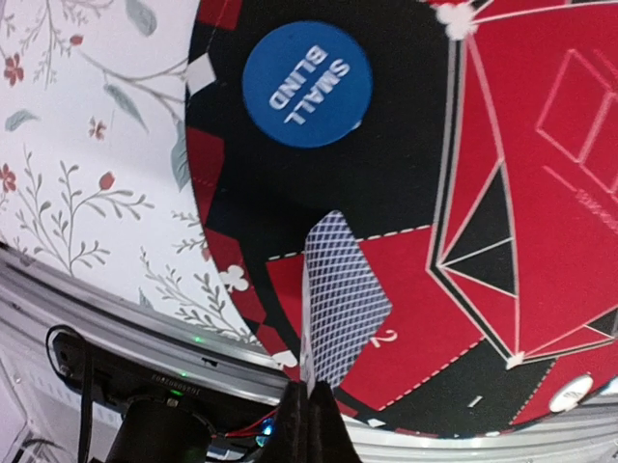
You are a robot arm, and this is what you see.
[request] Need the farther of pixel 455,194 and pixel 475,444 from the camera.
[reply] pixel 475,444
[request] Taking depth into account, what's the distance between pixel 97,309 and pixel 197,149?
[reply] 14.0 centimeters
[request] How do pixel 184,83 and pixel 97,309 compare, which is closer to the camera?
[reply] pixel 184,83
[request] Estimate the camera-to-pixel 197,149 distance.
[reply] 12.8 centimeters
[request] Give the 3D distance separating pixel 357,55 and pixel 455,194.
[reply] 7.2 centimeters
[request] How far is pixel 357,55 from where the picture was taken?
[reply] 10.9 centimeters
